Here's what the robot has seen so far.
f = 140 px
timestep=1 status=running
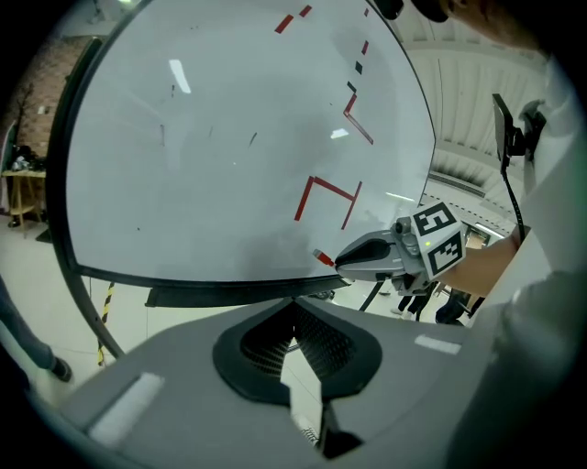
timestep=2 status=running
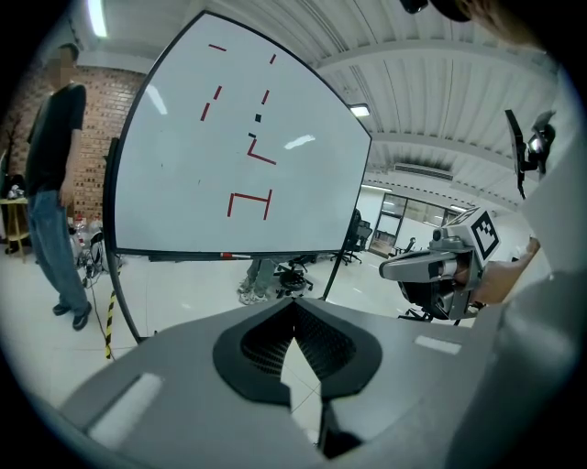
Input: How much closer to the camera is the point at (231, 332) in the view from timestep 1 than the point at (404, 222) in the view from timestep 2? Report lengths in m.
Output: 4.316 m.
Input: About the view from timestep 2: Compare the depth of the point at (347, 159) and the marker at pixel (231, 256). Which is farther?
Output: The point at (347, 159).
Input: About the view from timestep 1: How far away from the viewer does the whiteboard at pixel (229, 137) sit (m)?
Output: 0.142 m.
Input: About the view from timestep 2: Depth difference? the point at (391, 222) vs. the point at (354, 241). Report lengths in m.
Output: 1.396 m.
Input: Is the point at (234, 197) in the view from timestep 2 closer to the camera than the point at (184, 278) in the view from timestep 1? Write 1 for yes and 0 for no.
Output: 0
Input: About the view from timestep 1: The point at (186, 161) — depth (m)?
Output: 0.128 m.
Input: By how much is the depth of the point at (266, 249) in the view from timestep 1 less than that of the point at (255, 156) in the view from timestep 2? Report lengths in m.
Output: 0.199 m.
